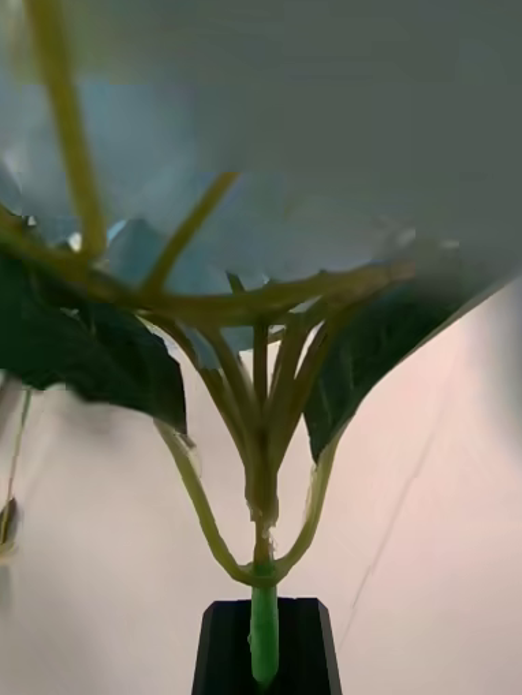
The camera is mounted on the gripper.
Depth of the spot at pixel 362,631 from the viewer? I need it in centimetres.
31.7 cm.
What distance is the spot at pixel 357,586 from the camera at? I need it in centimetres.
32.8 cm.
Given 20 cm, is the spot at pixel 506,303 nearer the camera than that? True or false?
False.
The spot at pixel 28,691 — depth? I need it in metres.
0.455 m.
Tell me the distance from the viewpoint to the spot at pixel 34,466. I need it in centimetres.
54.6 cm.
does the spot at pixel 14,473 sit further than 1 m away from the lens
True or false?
False.
